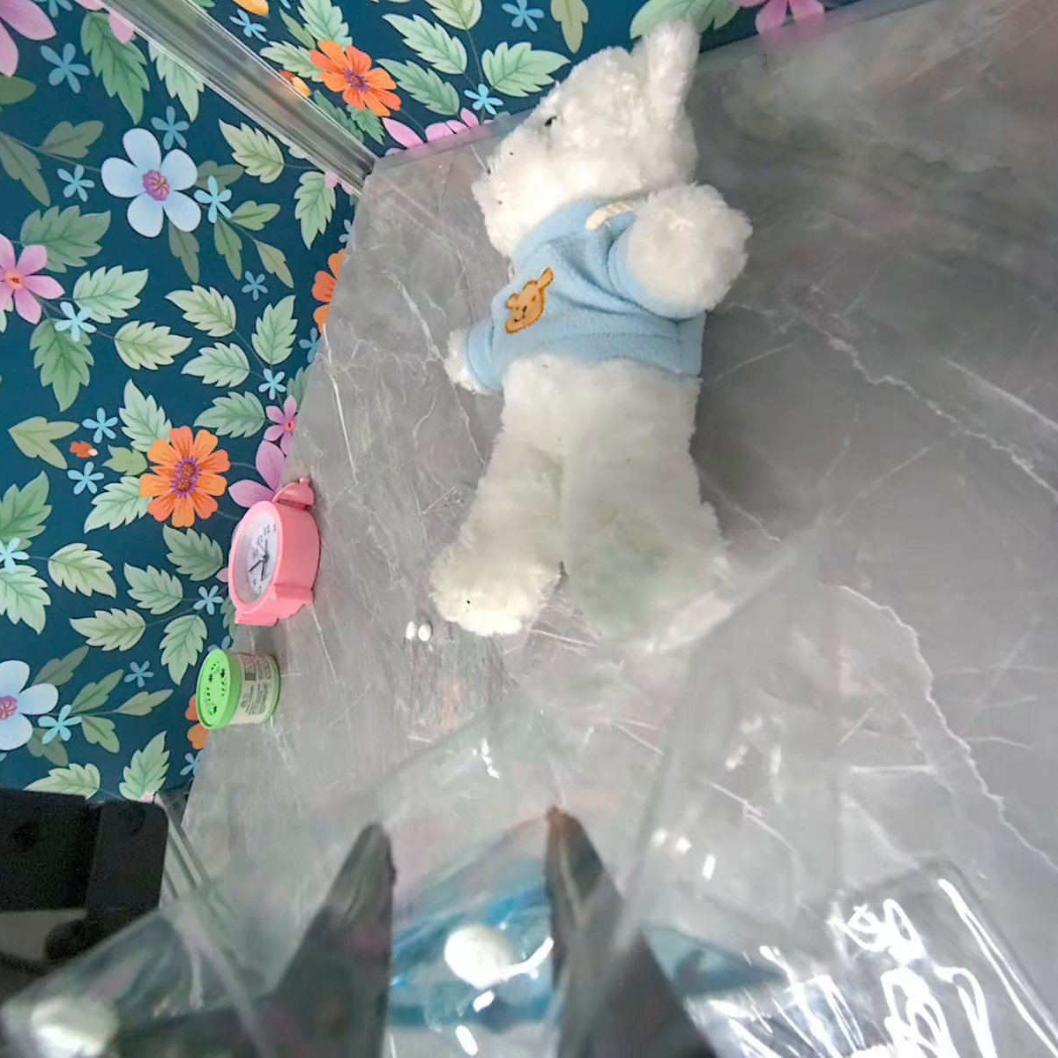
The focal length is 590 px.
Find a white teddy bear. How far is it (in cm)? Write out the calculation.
Pixel: (590, 244)
Edges: (577, 600), (614, 49)
Size in pixels = sqrt((614 - 577)**2 + (600 - 49)**2) = 552 px
Physical size ~ 26.4 cm
Distance = focal length * physical size / size in pixels = 590 * 26.4 / 552 = 28.2 cm
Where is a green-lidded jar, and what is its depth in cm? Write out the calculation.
Pixel: (237, 677)
Edges: (197, 689), (279, 689)
Size in pixels = 279 - 197 = 82 px
Physical size ~ 7.9 cm
Distance = focal length * physical size / size in pixels = 590 * 7.9 / 82 = 56.8 cm
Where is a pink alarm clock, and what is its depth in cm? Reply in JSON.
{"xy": [272, 553], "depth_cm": 55.9}
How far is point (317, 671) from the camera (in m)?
0.540
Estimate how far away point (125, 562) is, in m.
0.649
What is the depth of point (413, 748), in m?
0.438
